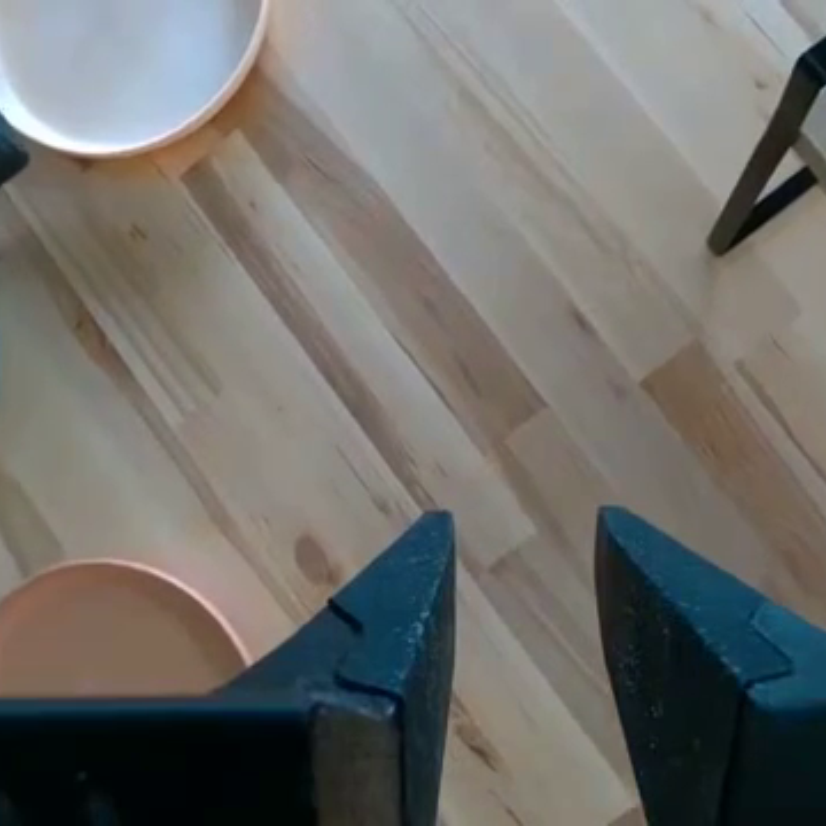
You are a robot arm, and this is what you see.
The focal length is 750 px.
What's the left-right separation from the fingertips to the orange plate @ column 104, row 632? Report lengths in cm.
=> 21.1 cm to the left
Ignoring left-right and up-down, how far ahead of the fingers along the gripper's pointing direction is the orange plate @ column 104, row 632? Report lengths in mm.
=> Roughly 254 mm
